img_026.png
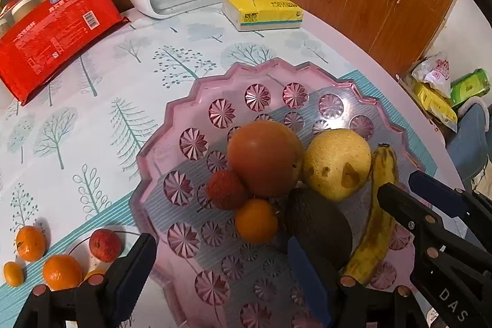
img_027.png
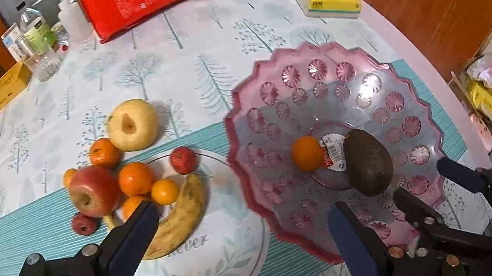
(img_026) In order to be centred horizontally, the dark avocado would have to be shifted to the left.
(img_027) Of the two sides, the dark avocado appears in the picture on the right.
